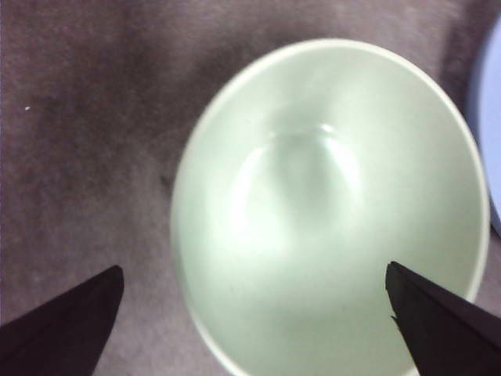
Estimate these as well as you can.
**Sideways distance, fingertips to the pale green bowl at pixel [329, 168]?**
Right 1.5 inches

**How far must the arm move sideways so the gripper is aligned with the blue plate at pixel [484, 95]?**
Right 5.0 inches

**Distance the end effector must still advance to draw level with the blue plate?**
About 4.0 inches

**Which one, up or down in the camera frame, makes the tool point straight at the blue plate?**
Up

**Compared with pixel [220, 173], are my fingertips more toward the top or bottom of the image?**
Bottom

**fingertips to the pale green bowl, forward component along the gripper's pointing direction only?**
About 3.2 inches

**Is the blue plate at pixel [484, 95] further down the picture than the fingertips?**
No

